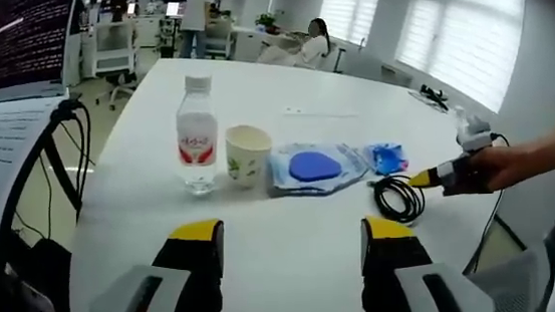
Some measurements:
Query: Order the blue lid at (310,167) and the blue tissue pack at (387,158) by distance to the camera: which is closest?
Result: the blue lid
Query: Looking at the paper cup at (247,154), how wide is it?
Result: around 6.0 cm
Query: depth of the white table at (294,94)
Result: around 77.6 cm
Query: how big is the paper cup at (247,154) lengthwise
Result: around 9.9 cm
